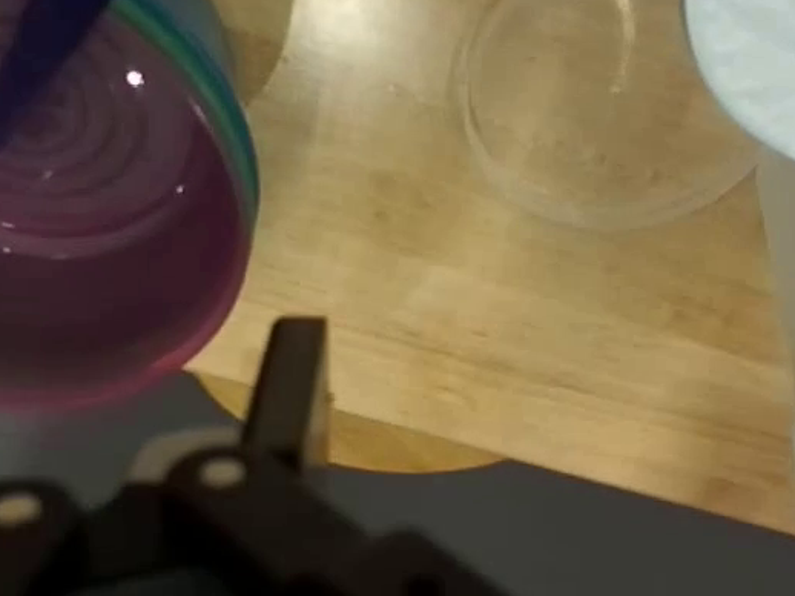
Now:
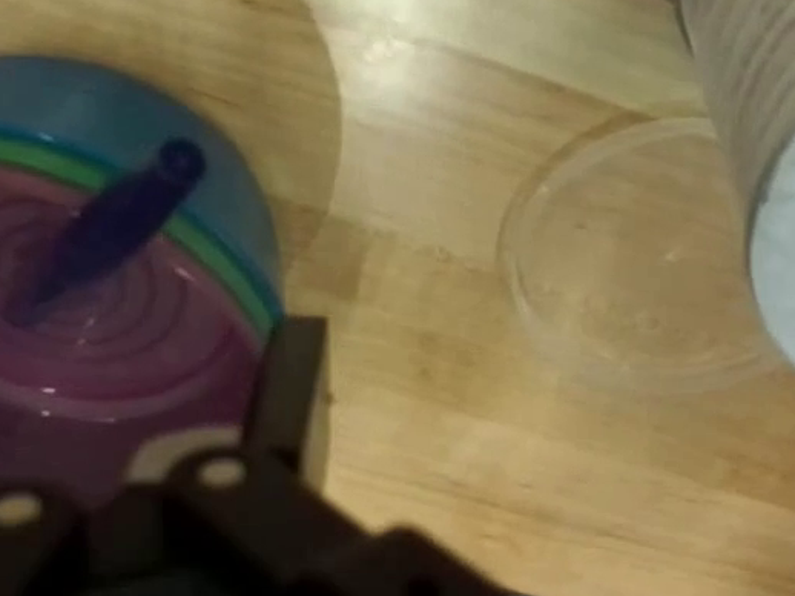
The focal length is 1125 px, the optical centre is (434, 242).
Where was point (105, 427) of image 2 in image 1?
[64, 264]
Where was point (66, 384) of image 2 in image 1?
[28, 221]
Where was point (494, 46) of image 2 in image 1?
out of view
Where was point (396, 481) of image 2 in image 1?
[352, 331]
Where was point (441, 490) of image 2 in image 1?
[396, 340]
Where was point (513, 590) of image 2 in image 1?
[468, 444]
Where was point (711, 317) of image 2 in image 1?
[655, 152]
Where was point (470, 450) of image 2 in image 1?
[425, 298]
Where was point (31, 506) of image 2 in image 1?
on the gripper
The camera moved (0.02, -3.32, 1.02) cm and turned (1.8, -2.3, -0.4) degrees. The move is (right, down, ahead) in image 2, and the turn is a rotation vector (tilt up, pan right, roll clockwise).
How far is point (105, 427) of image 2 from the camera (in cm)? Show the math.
Same point in image 1: (64, 264)
Lens distortion: small
Without the rotation = (64, 264) rotated by (-1.8, 2.3, 0.4) degrees = (113, 297)
Shift in y = 297 − 427 = -130 px
Pixels from centre = 297 − 242 = 55 px
Depth = (focal length × move down − pixels from centre × move ahead) / shift = (1125 × (-3.32) − 55 × 1.02) / (-130) = (-3735 − 56.1) / (-130) = -3791.1 / (-130) = 29.2 cm
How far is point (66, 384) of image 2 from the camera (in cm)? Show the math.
Same point in image 1: (28, 221)
Lens distortion: small
Without the rotation = (28, 221) rotated by (-1.8, 2.3, 0.4) degrees = (78, 254)
Shift in y = 254 − 384 = -130 px
Pixels from centre = 254 − 242 = 12 px
Depth = (focal length × move down − pixels from centre × move ahead) / shift = (1125 × (-3.32) − 12 × 1.02) / (-130) = (-3735 − 12.24) / (-130) = -3747.24 / (-130) = 28.8 cm
